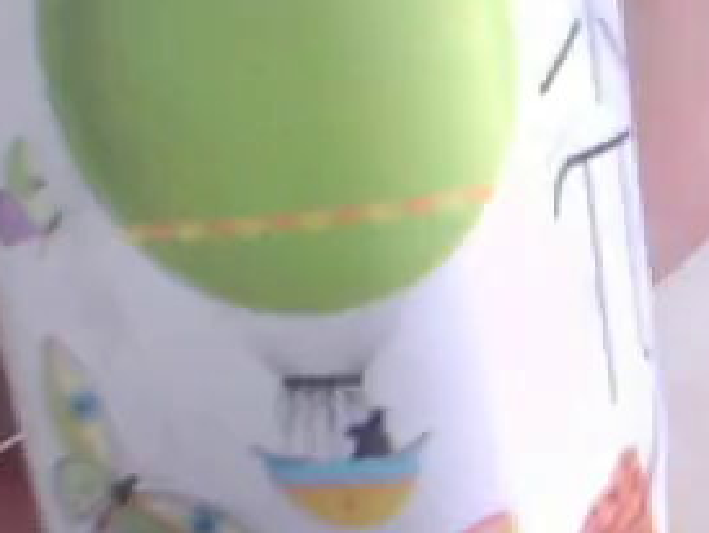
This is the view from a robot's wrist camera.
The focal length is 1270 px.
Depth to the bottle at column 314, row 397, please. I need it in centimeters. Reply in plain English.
The distance between the lens and the bottle at column 314, row 397 is 9.3cm.
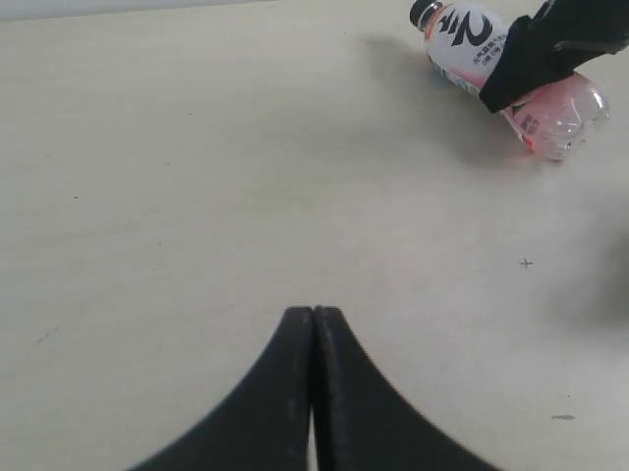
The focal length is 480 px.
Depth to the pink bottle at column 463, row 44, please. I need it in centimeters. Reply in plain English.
The distance between the lens and the pink bottle at column 463, row 44 is 42.5cm.
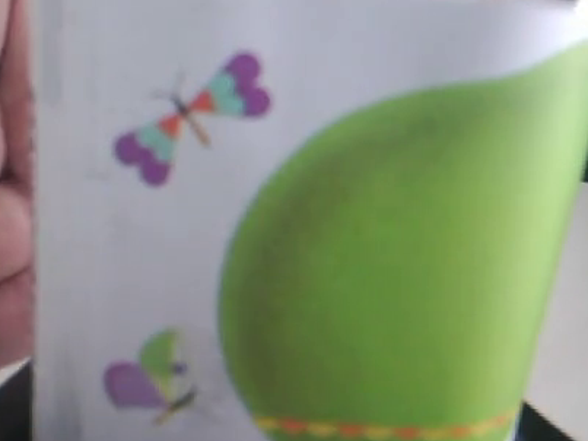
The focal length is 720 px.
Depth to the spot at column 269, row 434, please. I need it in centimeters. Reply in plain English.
The distance between the lens and the spot at column 269, row 434 is 7.3cm.
